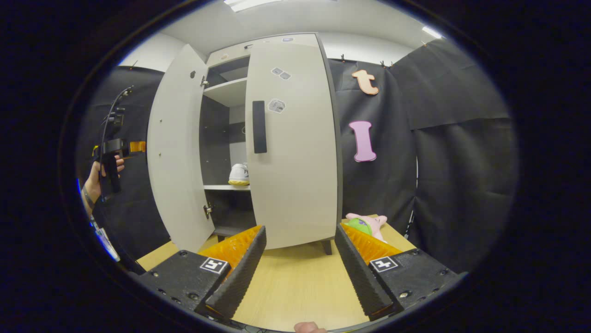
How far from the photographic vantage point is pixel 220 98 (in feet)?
1.839

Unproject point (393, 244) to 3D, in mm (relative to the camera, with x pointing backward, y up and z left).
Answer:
(-477, -377, -436)

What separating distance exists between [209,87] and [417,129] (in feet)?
4.253

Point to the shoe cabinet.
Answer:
(258,153)

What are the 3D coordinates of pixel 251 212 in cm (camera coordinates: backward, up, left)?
(-67.5, -23.4, 22.0)

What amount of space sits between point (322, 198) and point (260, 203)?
0.174 m

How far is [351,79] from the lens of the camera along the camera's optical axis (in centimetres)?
89.2

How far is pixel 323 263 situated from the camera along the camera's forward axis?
42.2cm

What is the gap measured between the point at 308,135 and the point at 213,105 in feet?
1.685

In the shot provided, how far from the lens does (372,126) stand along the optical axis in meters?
0.890

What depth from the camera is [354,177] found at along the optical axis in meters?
0.935

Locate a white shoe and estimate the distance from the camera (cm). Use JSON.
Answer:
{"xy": [239, 175], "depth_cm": 44.7}

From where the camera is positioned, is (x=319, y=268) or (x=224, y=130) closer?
(x=319, y=268)

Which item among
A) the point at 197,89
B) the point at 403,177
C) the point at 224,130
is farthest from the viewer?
the point at 403,177

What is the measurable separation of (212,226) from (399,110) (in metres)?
1.407

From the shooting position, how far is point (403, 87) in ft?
2.439

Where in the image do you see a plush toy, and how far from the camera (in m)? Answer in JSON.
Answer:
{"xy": [367, 225], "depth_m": 0.612}

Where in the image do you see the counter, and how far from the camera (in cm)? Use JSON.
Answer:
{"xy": [300, 278], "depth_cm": 35.2}

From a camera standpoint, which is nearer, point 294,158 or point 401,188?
point 294,158

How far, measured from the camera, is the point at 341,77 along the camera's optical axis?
0.905 meters

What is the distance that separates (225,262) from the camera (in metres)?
0.066
